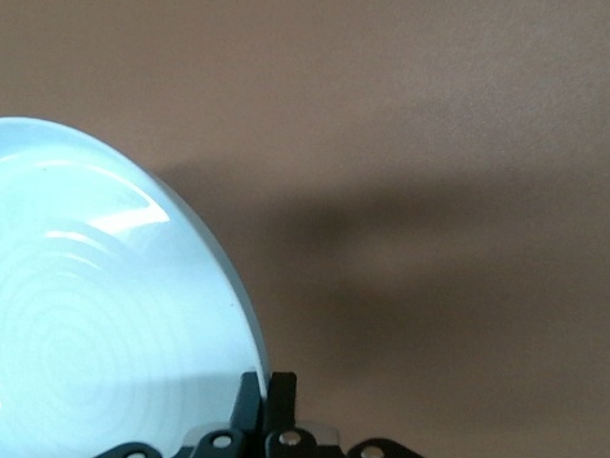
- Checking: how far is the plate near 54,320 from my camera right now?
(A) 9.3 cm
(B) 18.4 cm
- B
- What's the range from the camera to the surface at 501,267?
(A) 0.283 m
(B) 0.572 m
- A
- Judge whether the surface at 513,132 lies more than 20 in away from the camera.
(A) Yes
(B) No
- B
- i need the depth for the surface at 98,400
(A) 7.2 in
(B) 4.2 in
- A
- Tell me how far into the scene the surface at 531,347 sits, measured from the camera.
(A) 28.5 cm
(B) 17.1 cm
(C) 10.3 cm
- A
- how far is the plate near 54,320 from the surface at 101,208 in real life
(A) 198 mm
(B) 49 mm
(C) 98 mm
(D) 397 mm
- B
